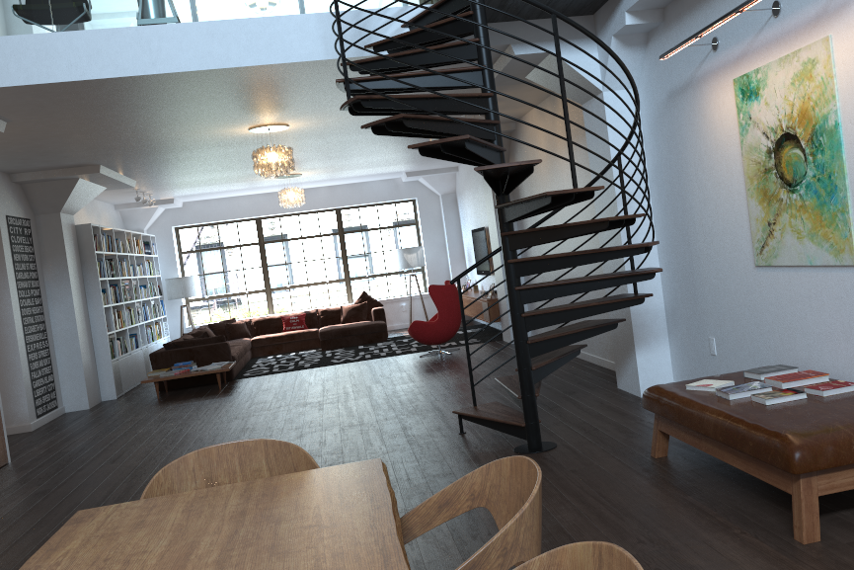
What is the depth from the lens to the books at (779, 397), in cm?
442.4
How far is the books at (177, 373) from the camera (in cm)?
1158.7
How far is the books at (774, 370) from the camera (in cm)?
509.5
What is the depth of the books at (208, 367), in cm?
1165.6
